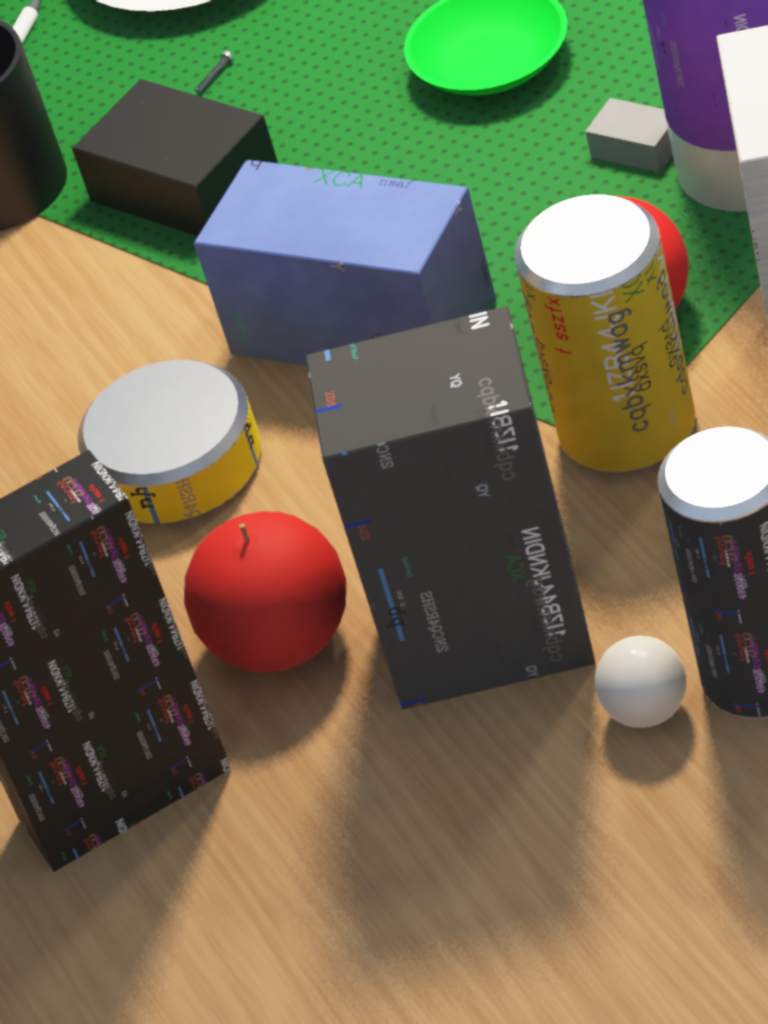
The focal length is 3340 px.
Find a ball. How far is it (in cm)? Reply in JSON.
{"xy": [640, 681], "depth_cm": 143.2}
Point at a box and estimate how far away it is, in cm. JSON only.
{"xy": [450, 507], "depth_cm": 141.0}
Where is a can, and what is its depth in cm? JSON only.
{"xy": [606, 332], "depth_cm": 149.8}
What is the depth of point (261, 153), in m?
1.757
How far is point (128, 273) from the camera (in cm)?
174.4
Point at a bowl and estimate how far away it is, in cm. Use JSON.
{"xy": [484, 43], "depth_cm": 180.6}
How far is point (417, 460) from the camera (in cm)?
138.9
